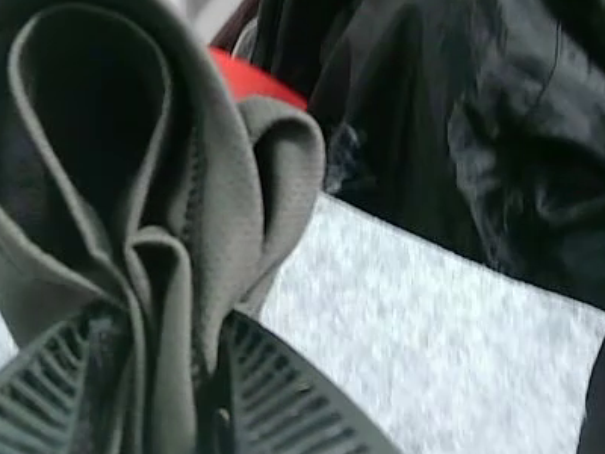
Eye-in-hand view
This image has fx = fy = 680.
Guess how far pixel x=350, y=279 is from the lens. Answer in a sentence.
Measured from the camera, pixel x=350, y=279 is 397 millimeters away.
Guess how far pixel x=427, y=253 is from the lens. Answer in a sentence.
Measured from the camera, pixel x=427, y=253 is 414 millimeters away.
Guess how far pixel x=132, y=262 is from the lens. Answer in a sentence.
Measured from the camera, pixel x=132, y=262 is 115 millimeters away.
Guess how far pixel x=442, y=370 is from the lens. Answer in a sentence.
Measured from the camera, pixel x=442, y=370 is 381 millimeters away.
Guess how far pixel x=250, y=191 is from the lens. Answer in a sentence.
Measured from the camera, pixel x=250, y=191 is 121 millimeters away.
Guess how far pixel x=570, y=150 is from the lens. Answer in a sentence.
Measured from the camera, pixel x=570, y=150 is 540 millimeters away.
